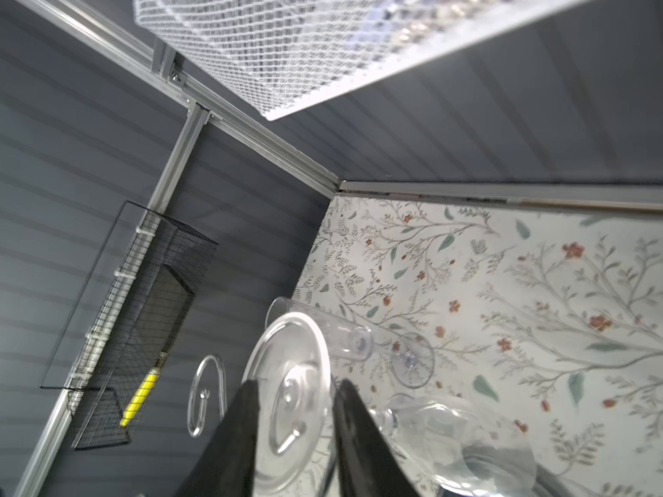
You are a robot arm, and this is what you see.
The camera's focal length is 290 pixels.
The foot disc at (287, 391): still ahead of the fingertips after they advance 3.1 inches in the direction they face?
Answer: No.
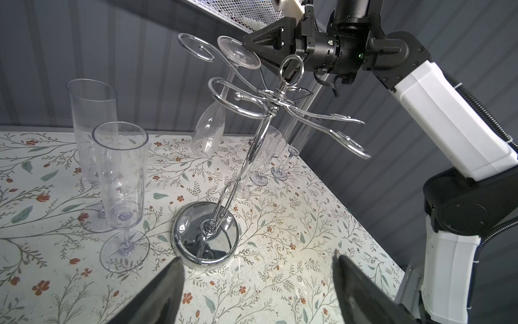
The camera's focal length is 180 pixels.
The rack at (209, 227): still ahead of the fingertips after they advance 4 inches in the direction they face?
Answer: Yes.
